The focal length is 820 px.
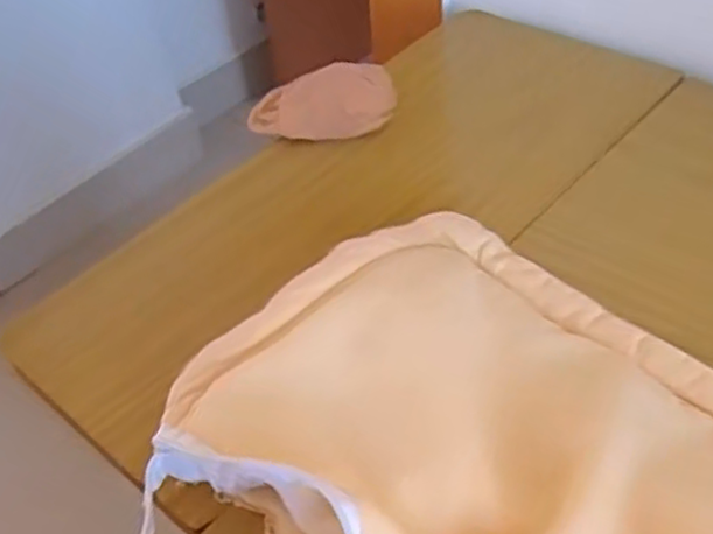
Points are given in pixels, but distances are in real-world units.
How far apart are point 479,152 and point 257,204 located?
0.14 metres

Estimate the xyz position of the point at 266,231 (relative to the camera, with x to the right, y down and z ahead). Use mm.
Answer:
(-51, -20, 470)

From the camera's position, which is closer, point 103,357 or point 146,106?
point 103,357

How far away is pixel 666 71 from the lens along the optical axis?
1.777ft

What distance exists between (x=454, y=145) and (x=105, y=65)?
1175 millimetres

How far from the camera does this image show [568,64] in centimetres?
56.9

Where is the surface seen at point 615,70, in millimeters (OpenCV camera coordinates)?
(174, -132, 556)

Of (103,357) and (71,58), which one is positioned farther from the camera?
(71,58)

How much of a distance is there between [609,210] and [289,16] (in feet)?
4.62

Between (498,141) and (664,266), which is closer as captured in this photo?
(664,266)

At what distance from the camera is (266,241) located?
0.47 m

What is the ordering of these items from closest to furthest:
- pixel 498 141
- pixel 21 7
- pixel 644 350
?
1. pixel 644 350
2. pixel 498 141
3. pixel 21 7

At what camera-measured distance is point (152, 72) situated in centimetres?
160.4

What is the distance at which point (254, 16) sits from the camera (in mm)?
1747

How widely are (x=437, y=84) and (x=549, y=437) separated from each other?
313 millimetres

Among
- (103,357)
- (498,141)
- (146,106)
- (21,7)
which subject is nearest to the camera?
(103,357)

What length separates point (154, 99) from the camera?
1636mm

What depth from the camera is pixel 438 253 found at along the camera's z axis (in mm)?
409

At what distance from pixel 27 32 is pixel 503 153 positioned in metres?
1.16

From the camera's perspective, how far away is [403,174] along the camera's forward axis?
0.49 meters

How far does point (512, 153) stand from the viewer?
0.50m

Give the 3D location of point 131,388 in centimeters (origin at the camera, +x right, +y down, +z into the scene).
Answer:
(-11.1, 6.0, 40.2)

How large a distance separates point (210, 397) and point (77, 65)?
51.52 inches
